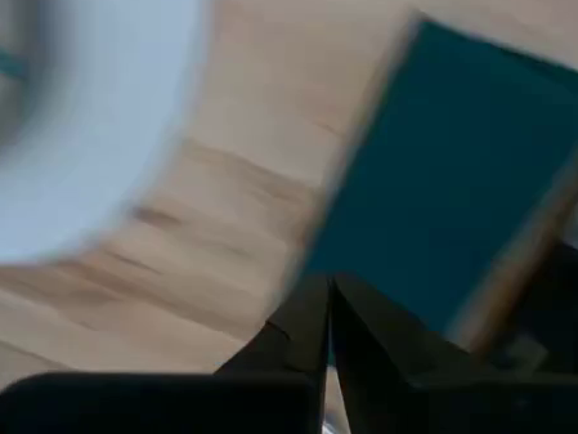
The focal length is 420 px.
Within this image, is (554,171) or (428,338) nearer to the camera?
(428,338)

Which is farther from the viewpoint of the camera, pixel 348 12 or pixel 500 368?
pixel 500 368

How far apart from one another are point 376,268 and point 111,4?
0.237 metres

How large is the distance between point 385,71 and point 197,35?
4.52 inches

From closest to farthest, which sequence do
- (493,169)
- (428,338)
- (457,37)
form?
(428,338) < (457,37) < (493,169)

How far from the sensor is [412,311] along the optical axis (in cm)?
29.9

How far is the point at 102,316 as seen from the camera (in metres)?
0.328

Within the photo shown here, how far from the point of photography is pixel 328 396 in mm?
334

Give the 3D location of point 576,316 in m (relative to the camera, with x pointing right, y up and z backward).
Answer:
(0.150, -0.052, -0.217)

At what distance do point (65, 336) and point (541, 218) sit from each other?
0.367 metres

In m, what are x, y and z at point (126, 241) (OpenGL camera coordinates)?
(-0.119, -0.018, -0.303)

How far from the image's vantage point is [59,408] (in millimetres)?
34

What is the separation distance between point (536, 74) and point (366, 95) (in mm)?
98

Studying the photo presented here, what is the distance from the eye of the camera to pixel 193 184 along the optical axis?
0.284 meters

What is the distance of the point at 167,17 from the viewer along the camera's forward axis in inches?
9.65

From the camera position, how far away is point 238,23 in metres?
0.247

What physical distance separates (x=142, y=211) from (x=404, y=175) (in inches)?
7.15

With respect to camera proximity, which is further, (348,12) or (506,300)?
(506,300)

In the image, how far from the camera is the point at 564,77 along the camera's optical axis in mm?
242

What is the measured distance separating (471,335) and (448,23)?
21.2cm

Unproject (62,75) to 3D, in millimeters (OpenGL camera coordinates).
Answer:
(-144, 90, -262)

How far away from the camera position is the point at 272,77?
256 millimetres

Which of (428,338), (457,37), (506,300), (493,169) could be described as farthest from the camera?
(506,300)
